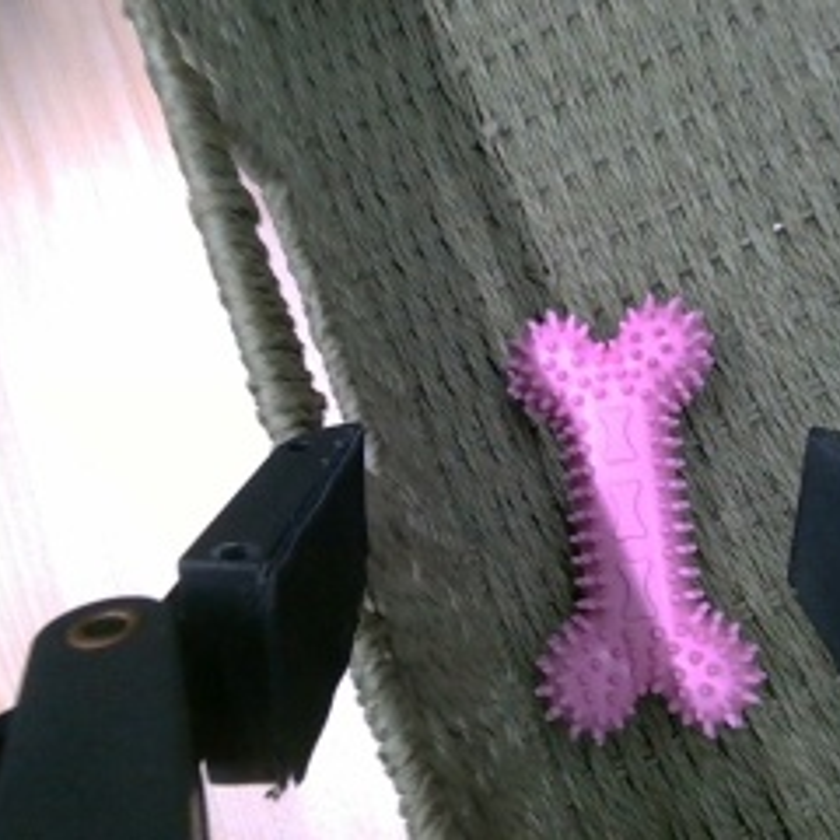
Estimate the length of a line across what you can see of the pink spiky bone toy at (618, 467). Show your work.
True span ≈ 9.3 cm
Edges: (599, 342), (654, 695)
Apparent span = sqrt((654 - 599)^2 + (695 - 342)^2) = 357 px
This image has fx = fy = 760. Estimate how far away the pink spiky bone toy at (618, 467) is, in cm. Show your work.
Depth = focal length * true span / apparent span = 760 * 9.3 / 357 = 19.8 cm
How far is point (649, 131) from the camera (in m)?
0.248
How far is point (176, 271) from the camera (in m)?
0.276
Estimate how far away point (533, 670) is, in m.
0.226
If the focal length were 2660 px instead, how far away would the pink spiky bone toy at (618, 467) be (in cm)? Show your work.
Depth = focal length * true span / apparent span = 2660 * 9.3 / 357 = 69.3 cm
